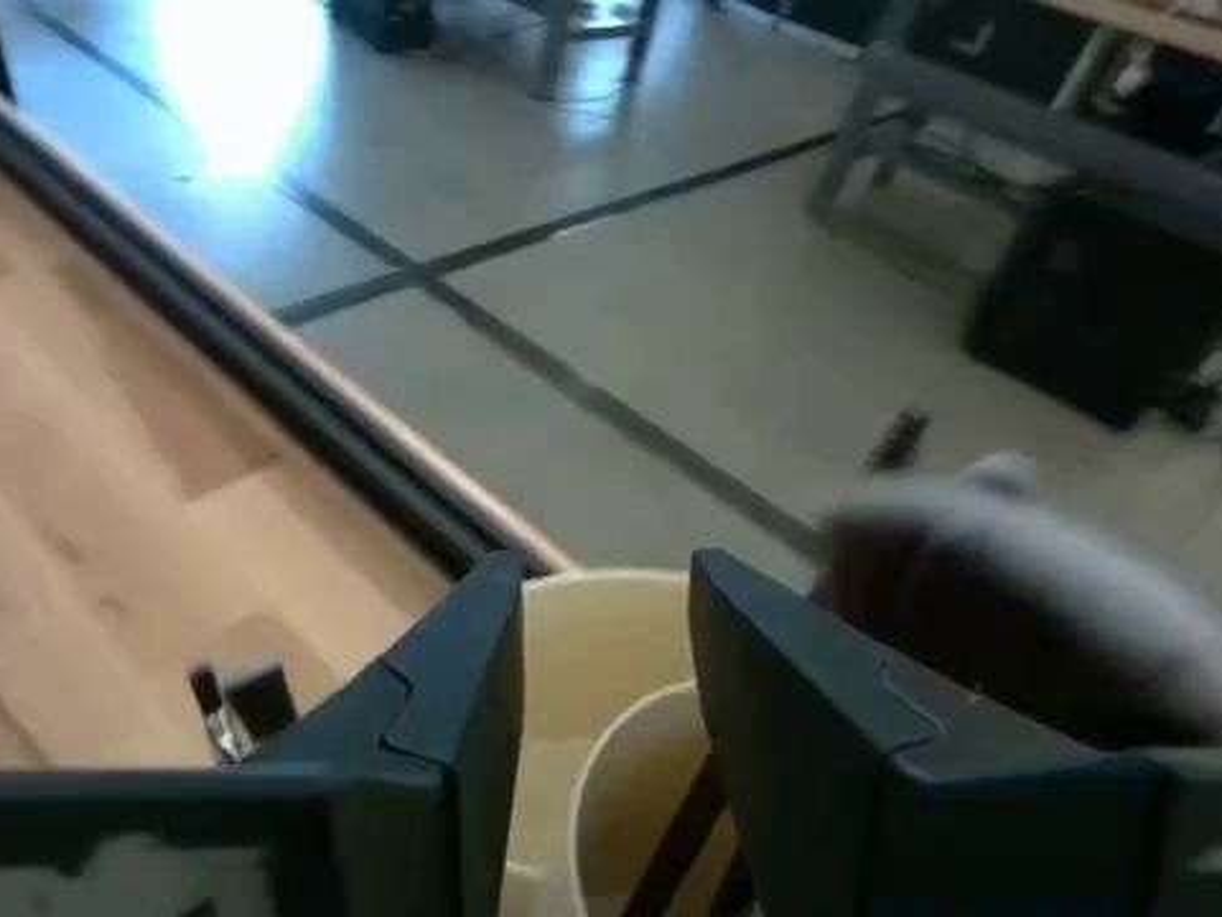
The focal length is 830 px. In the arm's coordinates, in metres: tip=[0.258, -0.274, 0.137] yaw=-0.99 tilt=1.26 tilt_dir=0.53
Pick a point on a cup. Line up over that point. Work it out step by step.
Cup: at (596, 765)
Where the gripper would land: (575, 734)
Error right in the image ≈ 0.004 m
Error up in the image ≈ -0.004 m
Image right, in the arm's axes = (cos(yaw), sin(yaw)) = (cos(-0.99), sin(-0.99)) = (0.549, -0.836)
Image up, in the arm's axes = (-sin(yaw), cos(yaw)) = (0.836, 0.549)
Move = error right · image right + error up · image up = 0.004 · (0.549, -0.836) + (-0.004) · (0.836, 0.549) = (-0.001, -0.006) m
Target = tip + move = (0.258, -0.274) + (-0.001, -0.006) = (0.257, -0.280) m
Distance to move = √((-0.001)² + (-0.006)²) = 0.006 m
Lined up before the move (within 0.02 m)? 0.006 < 0.02, so yes
